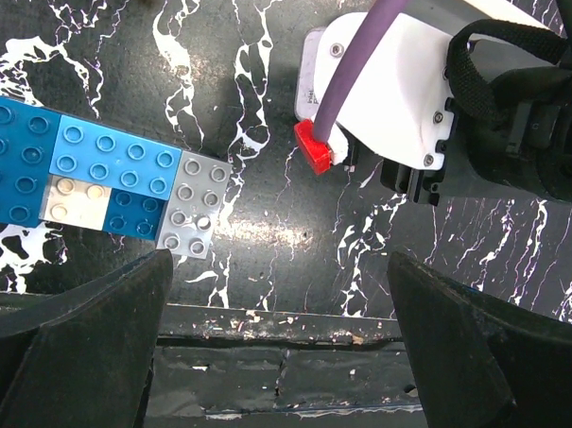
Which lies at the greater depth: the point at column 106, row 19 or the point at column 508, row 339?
The point at column 106, row 19
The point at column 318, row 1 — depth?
26.3cm
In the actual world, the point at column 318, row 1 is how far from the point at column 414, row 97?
14.6cm
